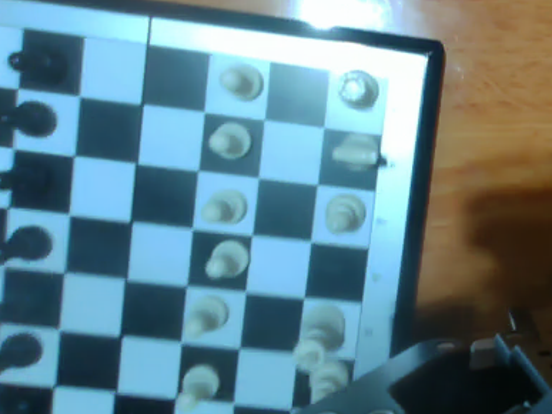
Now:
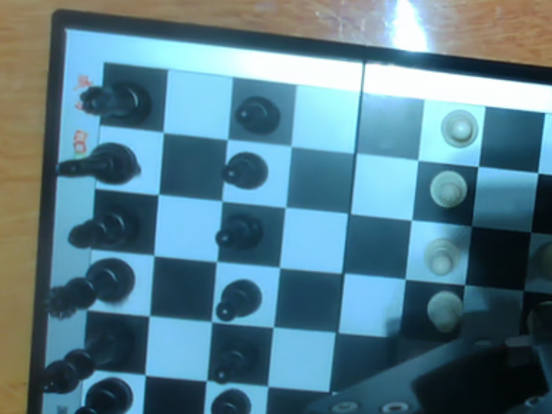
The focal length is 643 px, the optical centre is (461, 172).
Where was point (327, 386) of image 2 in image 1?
[118, 332]
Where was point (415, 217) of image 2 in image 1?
[202, 168]
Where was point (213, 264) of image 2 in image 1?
[5, 210]
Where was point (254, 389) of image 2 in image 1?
[47, 331]
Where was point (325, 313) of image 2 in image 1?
[115, 259]
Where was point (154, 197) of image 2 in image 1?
out of view
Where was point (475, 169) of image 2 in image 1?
[261, 122]
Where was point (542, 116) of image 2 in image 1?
[327, 73]
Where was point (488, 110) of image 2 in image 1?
[273, 66]
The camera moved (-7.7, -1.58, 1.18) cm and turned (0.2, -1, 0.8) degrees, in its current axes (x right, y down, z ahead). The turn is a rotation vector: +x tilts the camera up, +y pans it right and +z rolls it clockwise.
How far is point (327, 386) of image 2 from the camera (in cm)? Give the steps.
Same point in image 1: (118, 332)
Lens distortion: small
Without the rotation = (118, 332) rotated by (-0.2, 1, -0.8) degrees = (134, 338)
Disparity in x = 134 − 327 = -193 px
Pixels from centre = 134 − 461 = -327 px
Depth = (focal length × move right − pixels from centre × move ahead) / disparity = (643 × (-7.7) − (-327) × 1.18) / (-193) = (-4951.1 − (-385.86)) / (-193) = -4565.24 / (-193) = 23.7 cm
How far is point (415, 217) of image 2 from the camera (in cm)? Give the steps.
Same point in image 1: (202, 168)
Lens distortion: small
Without the rotation = (202, 168) rotated by (-0.2, 1, -0.8) degrees = (215, 174)
Disparity in x = 215 − 415 = -200 px
Pixels from centre = 215 − 461 = -246 px
Depth = (focal length × move right − pixels from centre × move ahead) / disparity = (643 × (-7.7) − (-246) × 1.18) / (-200) = (-4951.1 − (-290.28)) / (-200) = -4660.82 / (-200) = 23.3 cm
